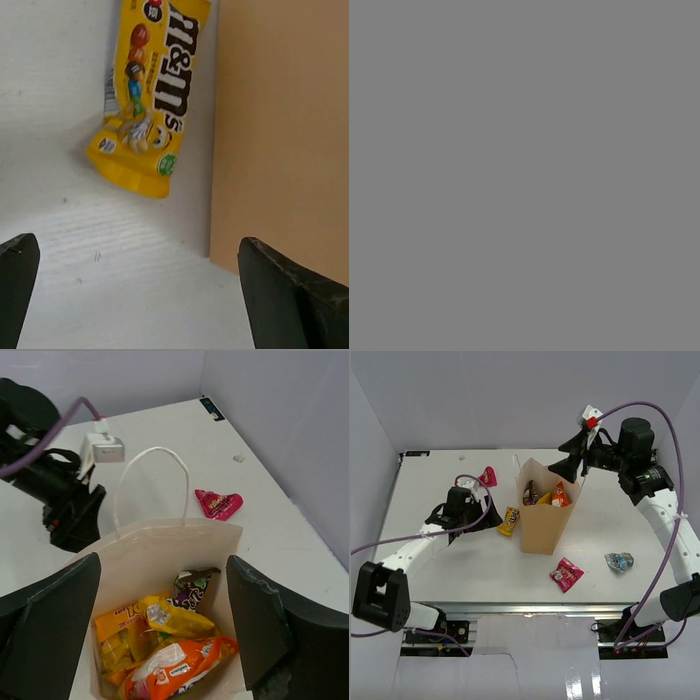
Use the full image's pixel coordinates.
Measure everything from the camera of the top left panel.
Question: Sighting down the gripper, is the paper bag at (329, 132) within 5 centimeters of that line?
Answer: no

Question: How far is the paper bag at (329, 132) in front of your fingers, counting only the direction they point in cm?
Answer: 6 centimeters from the fingertips.

